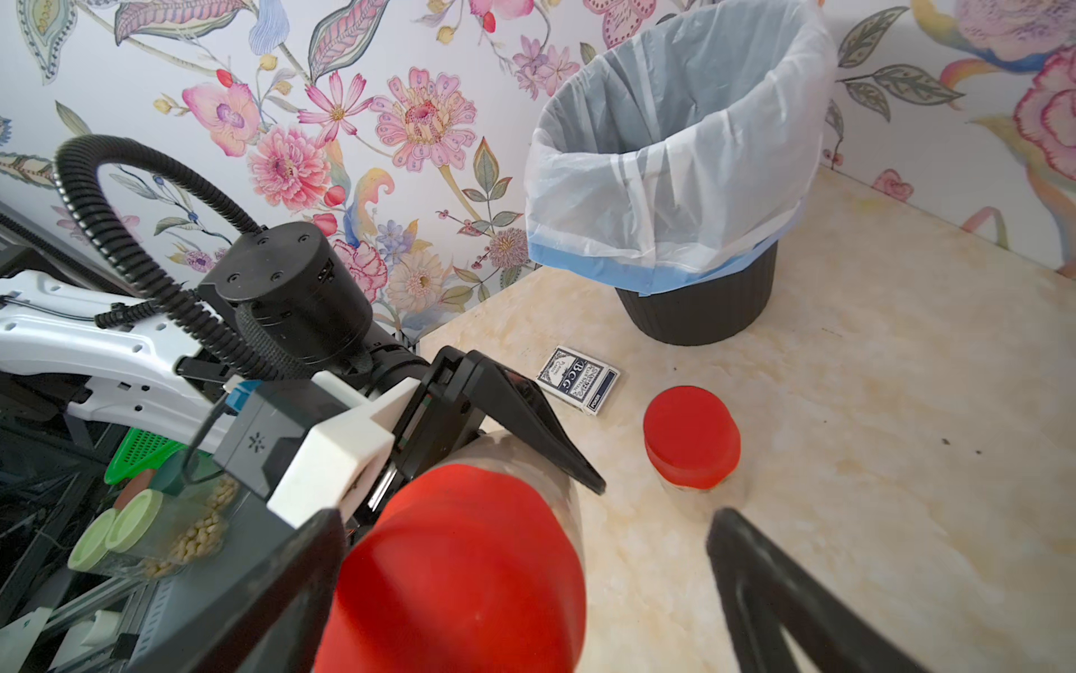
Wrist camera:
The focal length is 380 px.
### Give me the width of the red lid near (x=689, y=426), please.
That'd be about 6.7 cm.

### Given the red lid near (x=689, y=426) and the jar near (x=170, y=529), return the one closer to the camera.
The closer one is the red lid.

